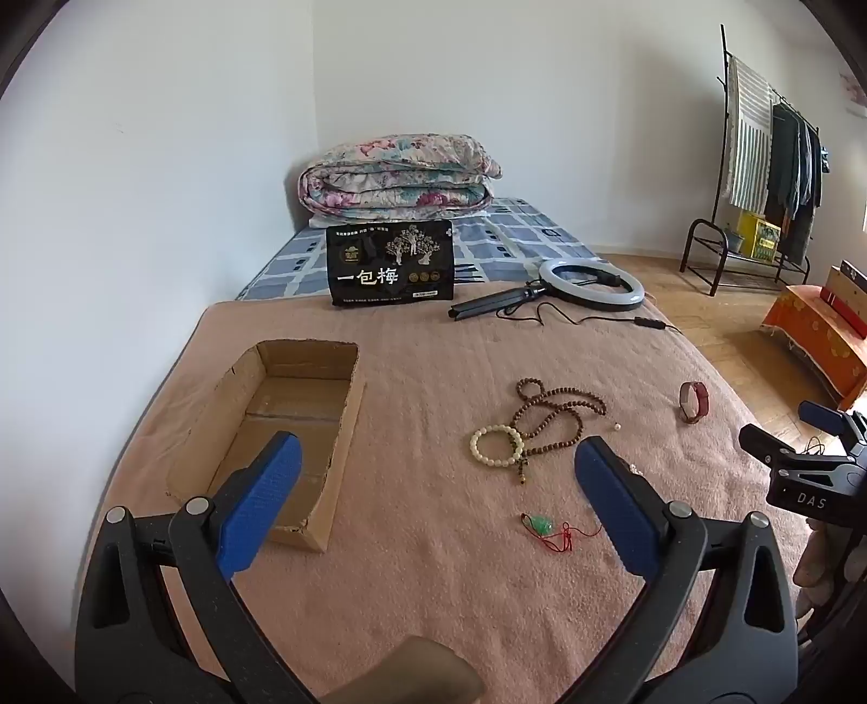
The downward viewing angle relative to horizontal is 36°.
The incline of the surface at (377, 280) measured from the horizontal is 70°.
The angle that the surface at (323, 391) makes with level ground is 1°.
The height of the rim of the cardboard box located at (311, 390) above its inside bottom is 5.5 cm.
